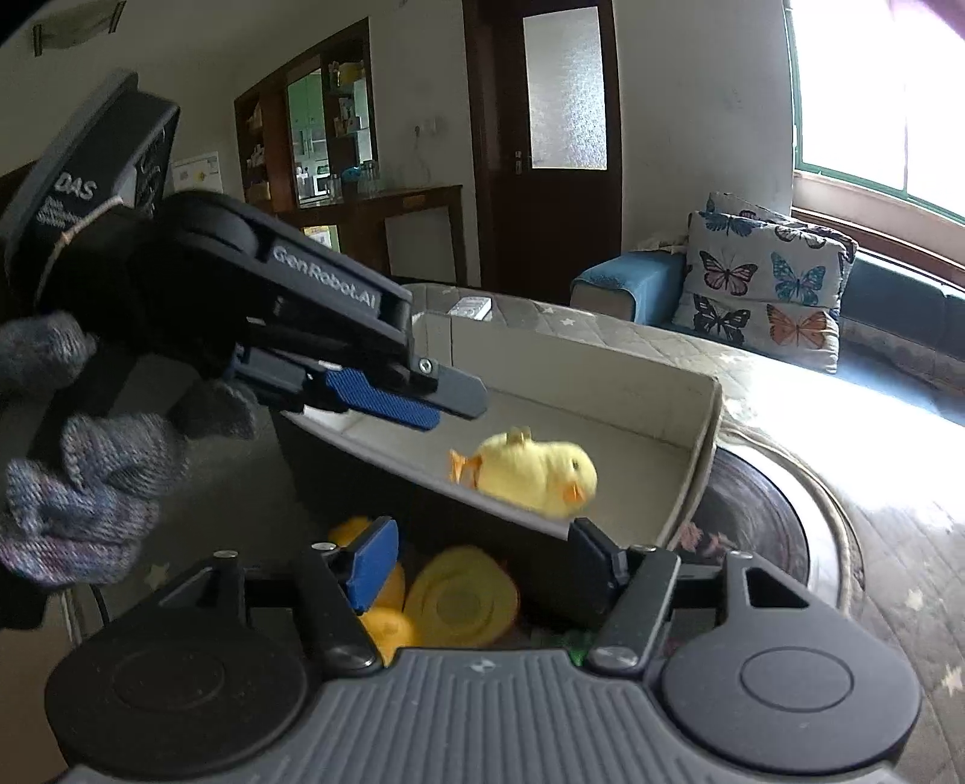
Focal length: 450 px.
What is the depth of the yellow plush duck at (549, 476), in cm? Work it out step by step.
True size ~ 7.5 cm
Opposite edges: (476, 451), (595, 492)
Size in the image = sqrt((595 - 476)**2 + (492 - 451)**2) = 126 px
Distance from the camera = focal length * true size / size in the image = 450 * 7.5 / 126 = 26.8 cm
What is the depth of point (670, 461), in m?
0.328
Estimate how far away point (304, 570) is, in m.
0.081
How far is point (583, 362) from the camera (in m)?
0.357
